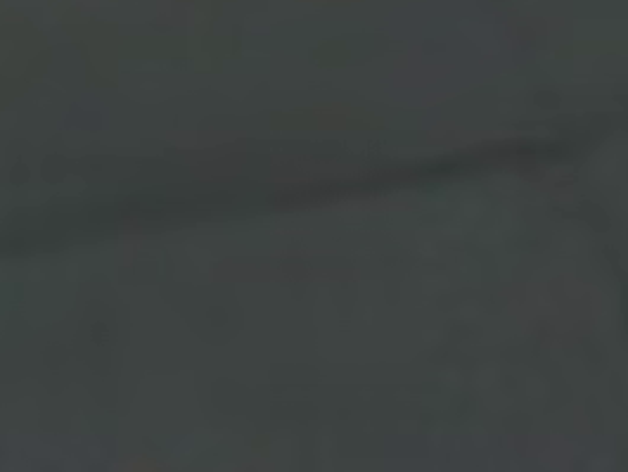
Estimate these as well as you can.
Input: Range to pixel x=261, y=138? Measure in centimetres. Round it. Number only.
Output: 49
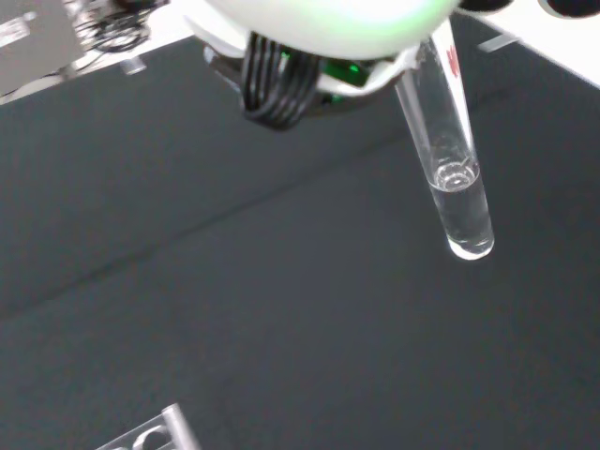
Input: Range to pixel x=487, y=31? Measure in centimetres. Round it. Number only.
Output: 72
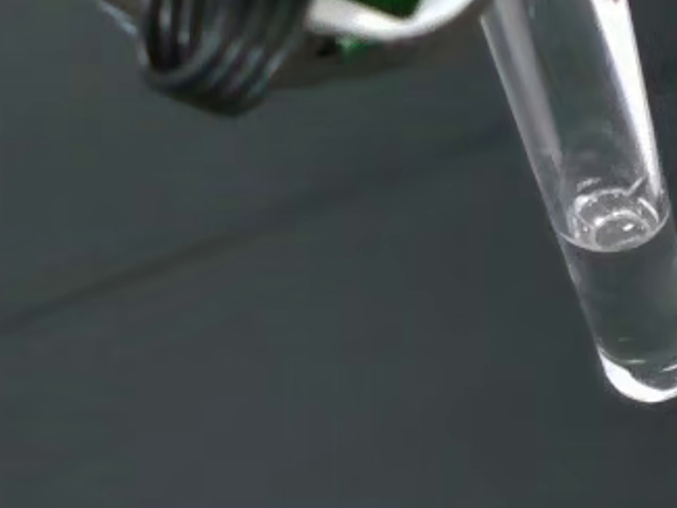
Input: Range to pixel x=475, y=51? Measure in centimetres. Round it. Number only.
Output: 66
